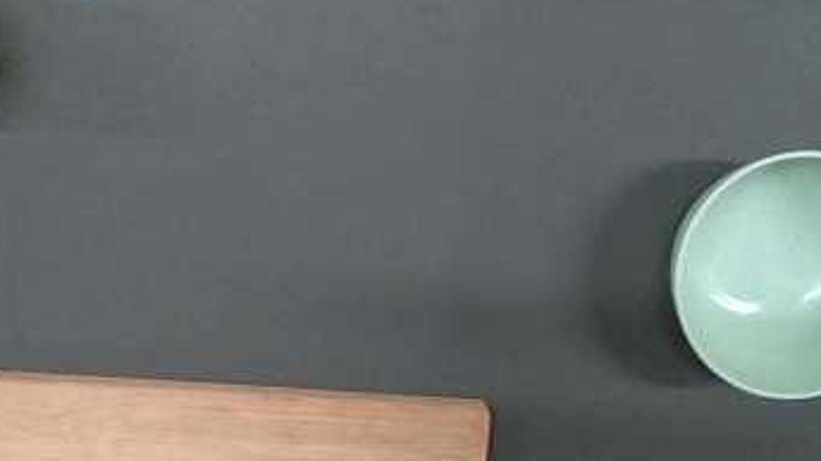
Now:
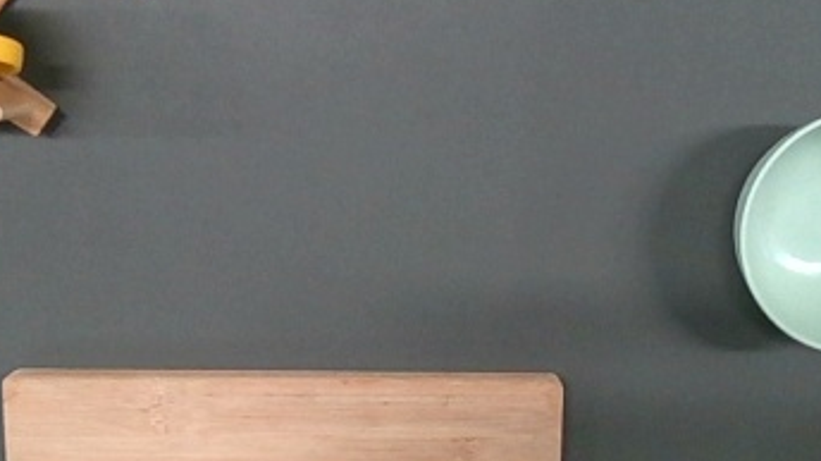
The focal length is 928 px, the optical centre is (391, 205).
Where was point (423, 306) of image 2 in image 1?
[352, 325]
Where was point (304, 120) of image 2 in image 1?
[239, 127]
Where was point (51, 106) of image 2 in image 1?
out of view
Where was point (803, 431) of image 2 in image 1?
out of view
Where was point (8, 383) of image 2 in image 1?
out of view
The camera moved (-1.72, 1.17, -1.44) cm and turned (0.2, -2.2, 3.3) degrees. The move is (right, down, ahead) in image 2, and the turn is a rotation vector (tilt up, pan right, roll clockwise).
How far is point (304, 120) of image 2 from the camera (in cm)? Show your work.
In image 1: (239, 127)
Lens distortion: small
Corrected for the turn = (239, 127) rotated by (-0.2, 2.2, -3.3) degrees = (271, 138)
Disparity in x = 271 − 304 = -33 px
Pixels from centre = 271 − 391 = -120 px
Depth = (focal length × move right − pixels from centre × move ahead) ÷ disparity = (928 × (-1.72) − (-120) × (-1.44)) ÷ (-33) = (-1596.16 − 172.8) ÷ (-33) = -1768.96 ÷ (-33) = 53.6 cm
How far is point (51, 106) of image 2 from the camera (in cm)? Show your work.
In image 1: out of view, so can't triangulate
Estimated depth ≈ 52.6 cm
